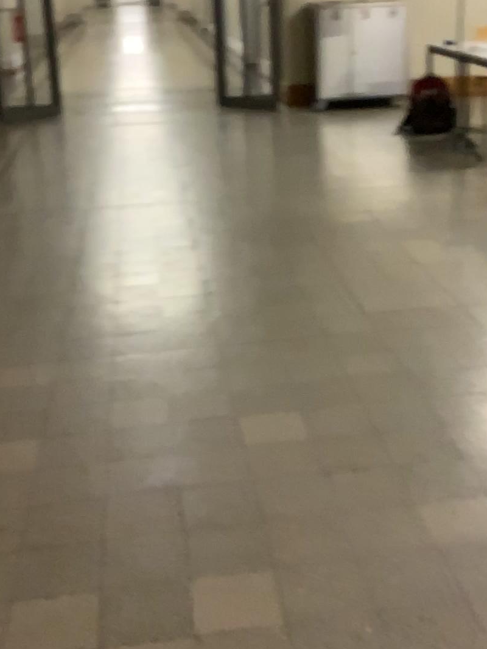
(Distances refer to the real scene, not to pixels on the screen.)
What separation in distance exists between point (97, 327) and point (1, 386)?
1.87 feet

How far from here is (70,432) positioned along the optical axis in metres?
3.03

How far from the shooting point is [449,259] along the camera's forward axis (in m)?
4.47

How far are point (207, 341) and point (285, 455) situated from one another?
92 centimetres

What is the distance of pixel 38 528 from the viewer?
100 inches

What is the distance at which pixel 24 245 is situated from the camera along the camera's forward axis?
4881 millimetres

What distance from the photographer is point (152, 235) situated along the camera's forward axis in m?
4.95

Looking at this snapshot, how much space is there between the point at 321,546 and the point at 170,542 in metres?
0.37

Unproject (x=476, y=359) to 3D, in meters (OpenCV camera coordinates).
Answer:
(0.81, 0.12, 3.42)

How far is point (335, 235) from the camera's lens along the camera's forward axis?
4.87 meters

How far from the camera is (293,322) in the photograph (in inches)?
150

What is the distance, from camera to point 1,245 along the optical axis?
4.90 meters

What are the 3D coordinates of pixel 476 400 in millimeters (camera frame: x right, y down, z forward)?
(738, 240, 3123)

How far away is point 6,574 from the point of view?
2375 millimetres

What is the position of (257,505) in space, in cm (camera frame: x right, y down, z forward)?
(4, 46, 260)
